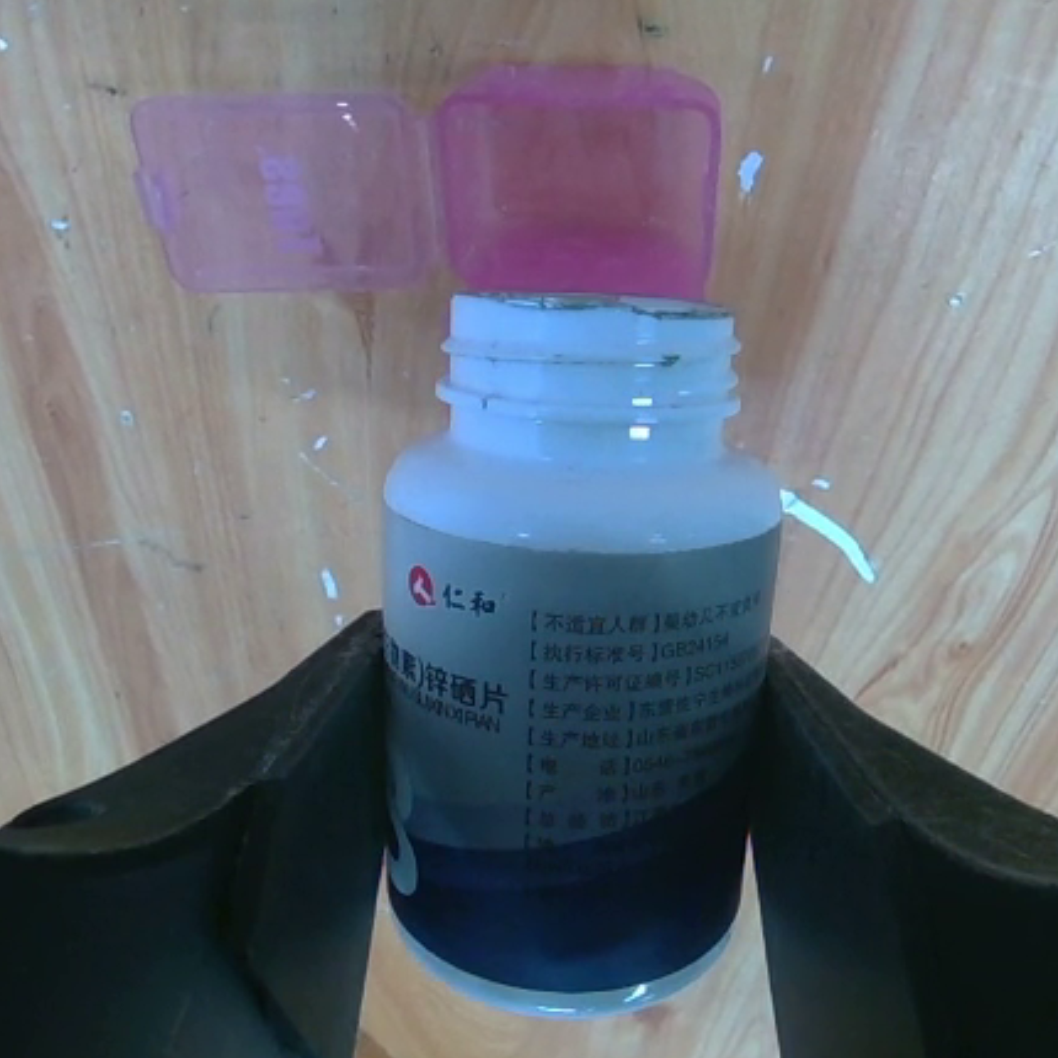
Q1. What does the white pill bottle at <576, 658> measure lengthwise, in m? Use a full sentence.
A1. The span of the white pill bottle at <576, 658> along its longest direction is 0.085 m.

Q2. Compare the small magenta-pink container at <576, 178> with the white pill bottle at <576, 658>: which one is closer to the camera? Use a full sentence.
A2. In the comparison between the small magenta-pink container at <576, 178> and the white pill bottle at <576, 658>, the closer to the camera is the white pill bottle.

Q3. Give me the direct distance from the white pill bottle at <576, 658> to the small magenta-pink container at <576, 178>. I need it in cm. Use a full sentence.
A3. From the white pill bottle at <576, 658> to the small magenta-pink container at <576, 178> it is 8.2 cm.

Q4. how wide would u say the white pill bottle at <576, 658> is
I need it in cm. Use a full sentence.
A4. The breadth of the white pill bottle at <576, 658> is about 4.6 cm.

